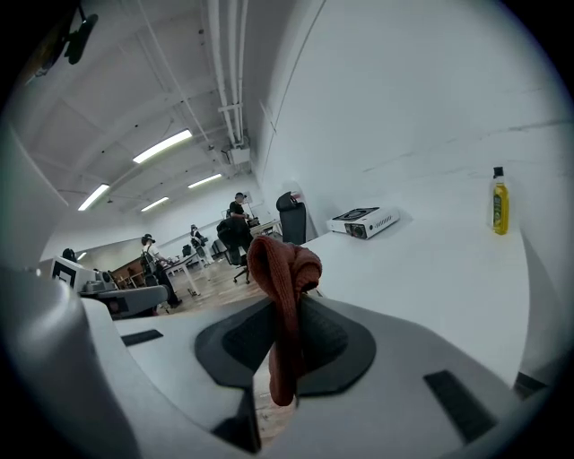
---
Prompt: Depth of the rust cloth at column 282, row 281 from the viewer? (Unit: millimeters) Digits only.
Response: 90

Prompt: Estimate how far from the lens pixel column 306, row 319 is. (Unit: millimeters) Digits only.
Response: 88

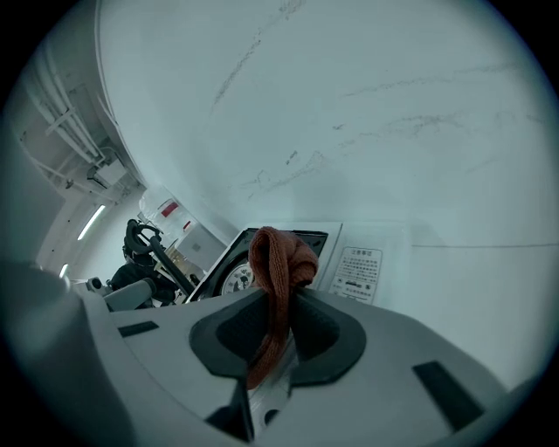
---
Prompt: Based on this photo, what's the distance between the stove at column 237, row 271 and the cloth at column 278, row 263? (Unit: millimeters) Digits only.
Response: 150

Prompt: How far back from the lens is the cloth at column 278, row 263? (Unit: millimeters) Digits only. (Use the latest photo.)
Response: 91

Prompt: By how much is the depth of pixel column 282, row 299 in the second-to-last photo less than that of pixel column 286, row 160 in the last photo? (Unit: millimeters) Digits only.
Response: 80

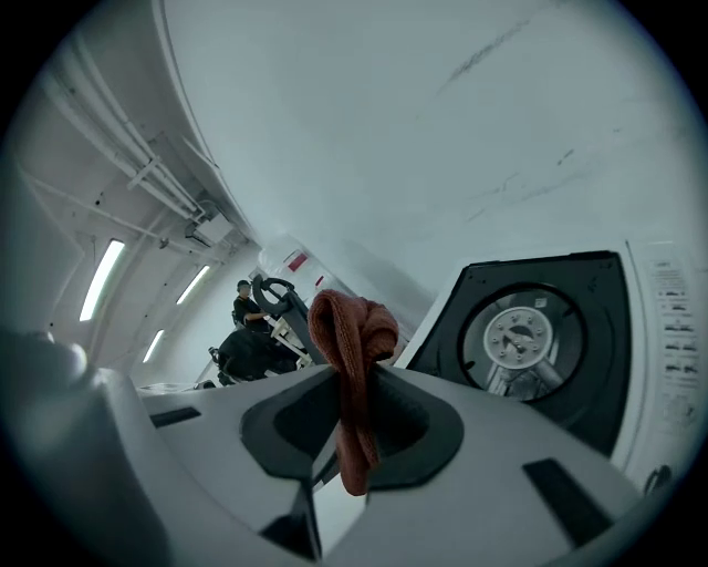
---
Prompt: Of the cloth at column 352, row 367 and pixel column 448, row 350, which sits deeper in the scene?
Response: pixel column 448, row 350

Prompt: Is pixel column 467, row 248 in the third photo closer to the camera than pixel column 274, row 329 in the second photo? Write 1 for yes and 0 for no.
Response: 0

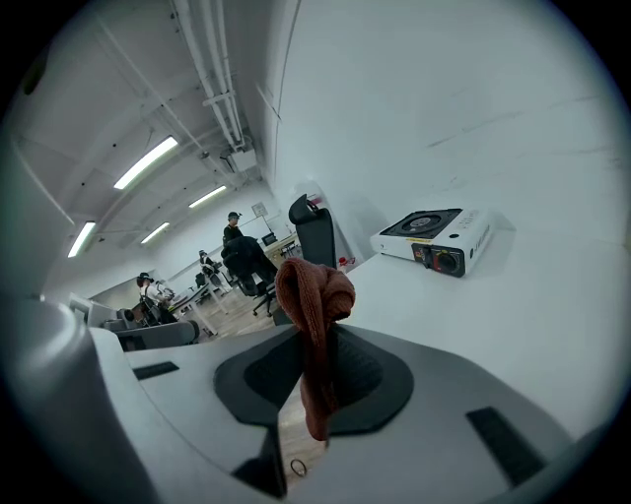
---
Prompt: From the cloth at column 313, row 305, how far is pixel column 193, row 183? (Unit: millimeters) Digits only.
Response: 4994

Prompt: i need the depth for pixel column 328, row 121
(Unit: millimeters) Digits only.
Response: 737

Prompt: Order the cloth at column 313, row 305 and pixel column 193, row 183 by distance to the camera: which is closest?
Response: cloth at column 313, row 305

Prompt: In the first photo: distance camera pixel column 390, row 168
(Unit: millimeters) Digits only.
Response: 564

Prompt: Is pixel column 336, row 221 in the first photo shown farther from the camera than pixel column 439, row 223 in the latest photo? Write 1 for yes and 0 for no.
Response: 1

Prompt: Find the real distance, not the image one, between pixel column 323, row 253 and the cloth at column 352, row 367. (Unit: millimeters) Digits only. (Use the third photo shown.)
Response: 876

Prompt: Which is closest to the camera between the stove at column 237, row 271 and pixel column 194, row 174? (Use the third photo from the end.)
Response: stove at column 237, row 271

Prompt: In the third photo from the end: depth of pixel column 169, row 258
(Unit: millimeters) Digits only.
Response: 444

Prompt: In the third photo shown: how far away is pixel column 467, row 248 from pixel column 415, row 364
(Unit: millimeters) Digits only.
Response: 229

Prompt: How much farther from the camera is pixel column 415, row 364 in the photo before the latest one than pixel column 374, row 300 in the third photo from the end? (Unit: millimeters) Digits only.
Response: 113

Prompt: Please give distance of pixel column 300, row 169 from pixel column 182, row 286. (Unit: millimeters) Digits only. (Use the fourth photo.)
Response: 5089

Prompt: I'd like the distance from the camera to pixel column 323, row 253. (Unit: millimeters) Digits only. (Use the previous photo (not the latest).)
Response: 917

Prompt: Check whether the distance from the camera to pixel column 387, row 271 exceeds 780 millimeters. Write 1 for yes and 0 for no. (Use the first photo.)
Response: 0

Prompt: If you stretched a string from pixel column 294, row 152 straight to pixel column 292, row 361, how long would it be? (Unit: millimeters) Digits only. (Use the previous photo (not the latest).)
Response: 1933

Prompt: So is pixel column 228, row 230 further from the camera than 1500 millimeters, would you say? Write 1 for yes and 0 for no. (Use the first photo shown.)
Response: 1

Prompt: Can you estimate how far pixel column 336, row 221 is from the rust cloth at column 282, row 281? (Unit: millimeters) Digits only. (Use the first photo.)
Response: 730

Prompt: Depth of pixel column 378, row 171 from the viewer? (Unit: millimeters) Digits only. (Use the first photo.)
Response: 639

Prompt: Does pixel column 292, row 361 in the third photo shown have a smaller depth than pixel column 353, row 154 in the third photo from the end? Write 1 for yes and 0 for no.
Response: 0

